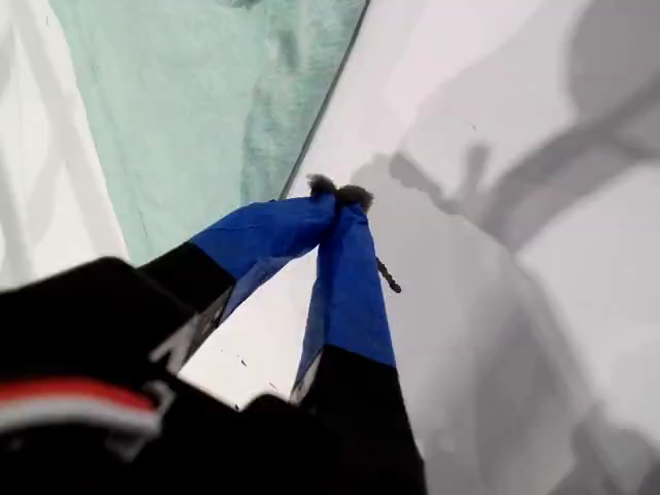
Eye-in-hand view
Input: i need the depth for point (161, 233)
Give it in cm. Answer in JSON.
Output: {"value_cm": 36.4}
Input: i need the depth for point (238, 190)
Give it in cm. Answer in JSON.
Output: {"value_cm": 30.1}
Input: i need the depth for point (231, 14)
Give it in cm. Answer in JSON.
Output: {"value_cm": 29.2}
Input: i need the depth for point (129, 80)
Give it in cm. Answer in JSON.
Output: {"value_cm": 37.6}
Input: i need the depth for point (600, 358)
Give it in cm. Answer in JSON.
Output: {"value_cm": 18.0}
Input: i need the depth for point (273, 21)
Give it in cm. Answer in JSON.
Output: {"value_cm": 26.8}
